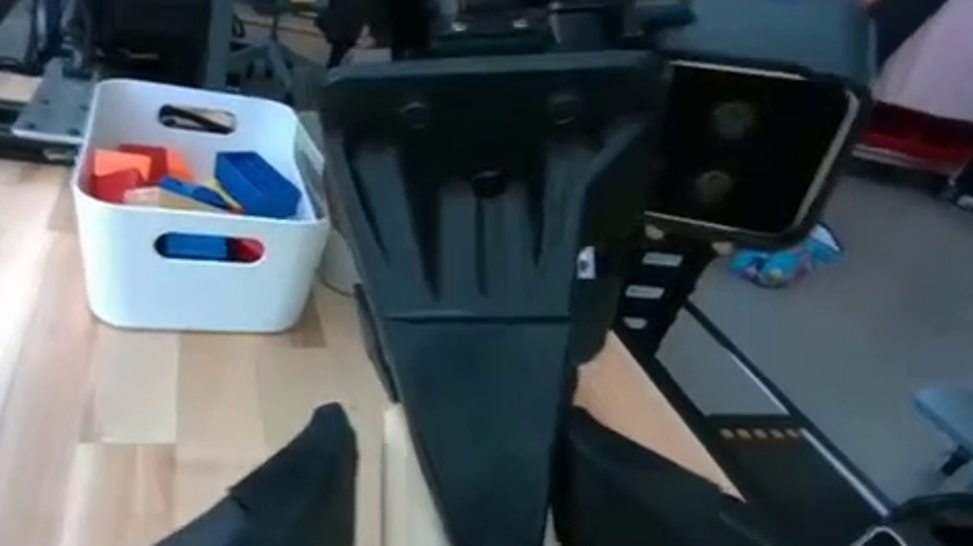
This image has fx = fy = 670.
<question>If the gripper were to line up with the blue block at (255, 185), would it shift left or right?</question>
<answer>left</answer>
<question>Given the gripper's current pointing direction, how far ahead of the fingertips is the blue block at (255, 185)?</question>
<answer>around 0.342 m</answer>
